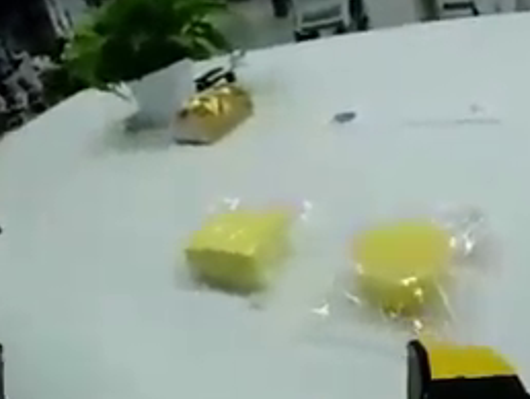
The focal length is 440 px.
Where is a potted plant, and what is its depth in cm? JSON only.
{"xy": [150, 42], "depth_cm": 88.7}
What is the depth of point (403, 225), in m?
0.332
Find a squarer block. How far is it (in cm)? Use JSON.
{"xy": [241, 247], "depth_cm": 39.4}
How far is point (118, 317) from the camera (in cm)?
43.0
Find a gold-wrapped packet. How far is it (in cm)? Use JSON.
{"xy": [214, 110], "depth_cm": 79.5}
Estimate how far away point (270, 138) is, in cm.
71.1
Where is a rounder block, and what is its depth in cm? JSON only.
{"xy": [403, 264], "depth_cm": 29.8}
